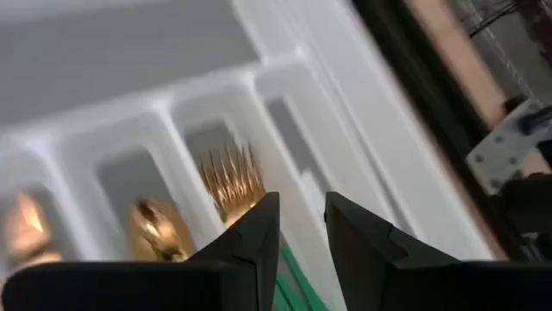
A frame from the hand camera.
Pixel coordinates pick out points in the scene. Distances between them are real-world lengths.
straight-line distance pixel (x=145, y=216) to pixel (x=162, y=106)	6.6cm
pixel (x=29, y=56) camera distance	18.3cm
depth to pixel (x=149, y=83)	20.9cm
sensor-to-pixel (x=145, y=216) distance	16.3cm
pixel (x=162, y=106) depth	17.0cm
